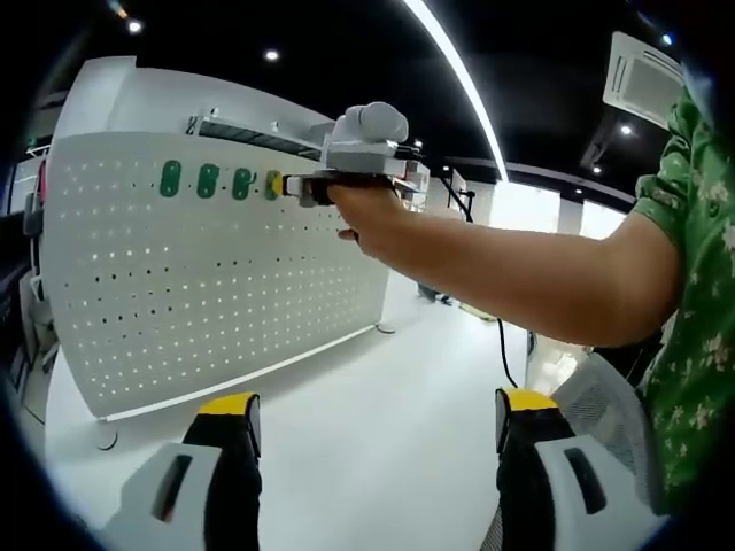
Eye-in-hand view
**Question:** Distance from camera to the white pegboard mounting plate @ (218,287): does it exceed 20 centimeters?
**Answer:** Yes

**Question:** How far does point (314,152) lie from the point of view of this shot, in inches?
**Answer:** Approx. 101.3 inches

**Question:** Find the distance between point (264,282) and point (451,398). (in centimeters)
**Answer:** Approx. 38.5 centimeters

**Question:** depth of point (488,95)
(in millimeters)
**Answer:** Approx. 2255 millimeters

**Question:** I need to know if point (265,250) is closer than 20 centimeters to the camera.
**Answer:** No

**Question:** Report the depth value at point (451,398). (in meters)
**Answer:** Approx. 0.398 meters

